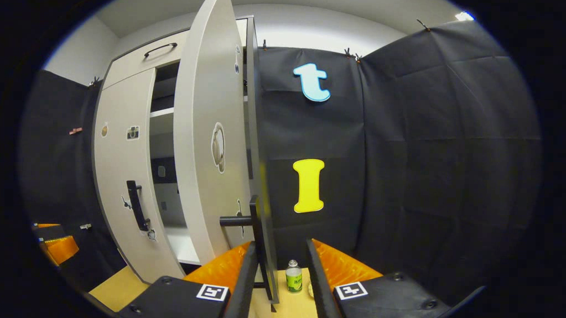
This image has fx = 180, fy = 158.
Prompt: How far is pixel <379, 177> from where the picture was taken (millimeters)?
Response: 852 millimeters

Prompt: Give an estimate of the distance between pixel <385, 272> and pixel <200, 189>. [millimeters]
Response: 1129 millimeters

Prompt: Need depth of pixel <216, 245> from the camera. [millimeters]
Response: 120 millimeters

